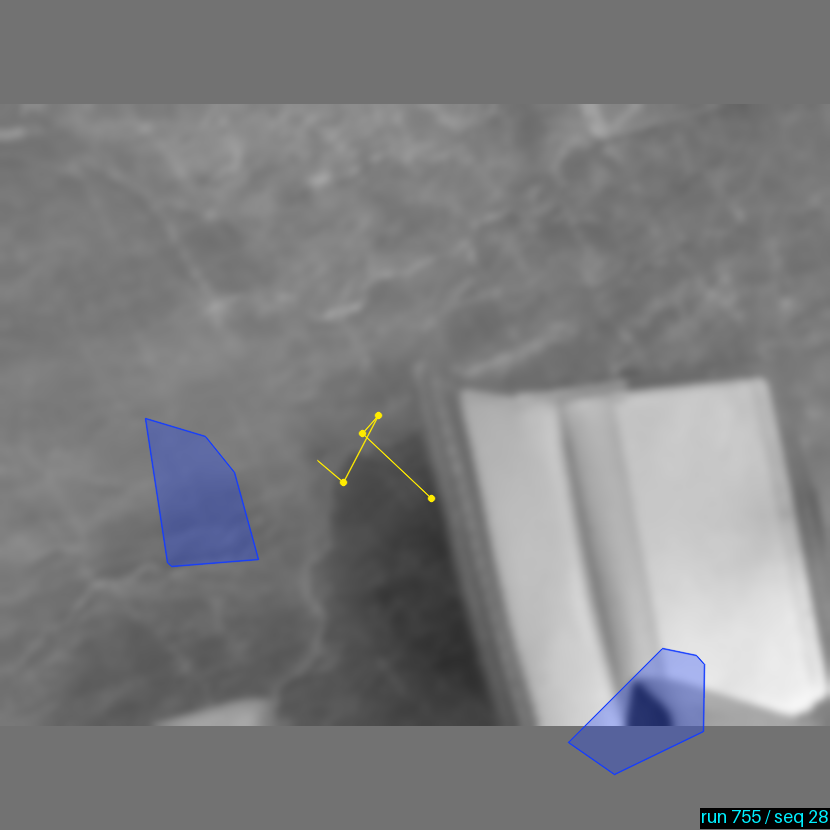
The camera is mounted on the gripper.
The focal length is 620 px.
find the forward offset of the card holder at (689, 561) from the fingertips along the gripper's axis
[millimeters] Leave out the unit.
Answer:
73
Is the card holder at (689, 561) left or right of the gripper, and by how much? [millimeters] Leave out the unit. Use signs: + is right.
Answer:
64
